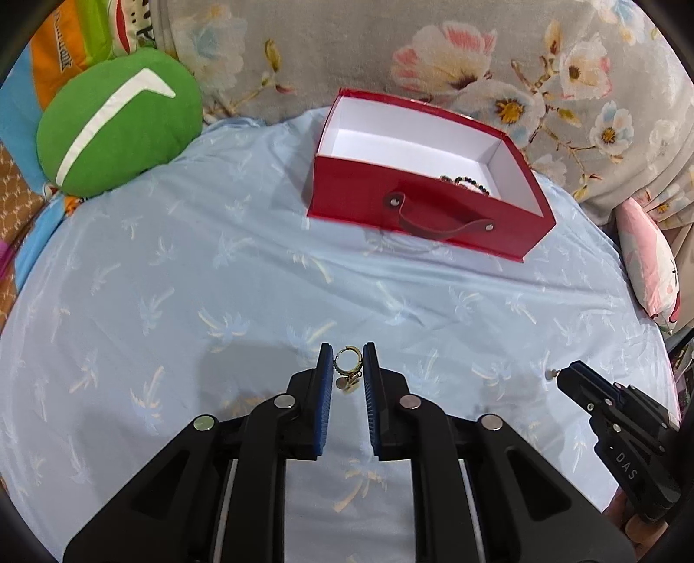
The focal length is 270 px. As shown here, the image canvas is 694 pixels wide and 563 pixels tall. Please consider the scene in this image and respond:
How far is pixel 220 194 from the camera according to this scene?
0.32 m

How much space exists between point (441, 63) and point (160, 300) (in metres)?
0.55

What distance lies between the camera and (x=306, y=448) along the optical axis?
6.1 cm

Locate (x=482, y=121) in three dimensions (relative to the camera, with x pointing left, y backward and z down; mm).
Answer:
(-284, -432, -336)

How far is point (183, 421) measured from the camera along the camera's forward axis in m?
0.16

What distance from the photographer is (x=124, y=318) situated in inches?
7.68

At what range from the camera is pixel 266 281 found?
9.85 inches

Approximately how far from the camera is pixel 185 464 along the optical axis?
4.7 cm

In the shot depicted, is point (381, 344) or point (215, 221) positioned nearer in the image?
point (381, 344)

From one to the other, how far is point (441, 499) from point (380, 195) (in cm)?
28.8

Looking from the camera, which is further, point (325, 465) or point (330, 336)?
point (330, 336)

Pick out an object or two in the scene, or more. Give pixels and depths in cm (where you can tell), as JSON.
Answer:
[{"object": "pale blue sheet", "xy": [217, 260], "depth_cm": 25.7}, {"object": "green round cushion", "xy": [115, 120]}, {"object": "grey floral cover", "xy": [476, 64]}, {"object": "pink pillow", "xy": [646, 264]}, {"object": "gold hoop earring", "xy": [347, 357]}, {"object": "red box", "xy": [417, 212], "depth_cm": 30.1}]

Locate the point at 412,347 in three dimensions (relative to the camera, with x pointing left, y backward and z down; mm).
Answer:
(-60, -234, 60)

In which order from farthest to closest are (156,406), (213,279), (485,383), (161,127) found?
(161,127), (213,279), (485,383), (156,406)

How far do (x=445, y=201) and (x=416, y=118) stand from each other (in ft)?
0.79

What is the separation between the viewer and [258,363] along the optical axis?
0.664 feet

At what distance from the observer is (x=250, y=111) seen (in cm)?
44.3

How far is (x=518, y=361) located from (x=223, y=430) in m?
0.29
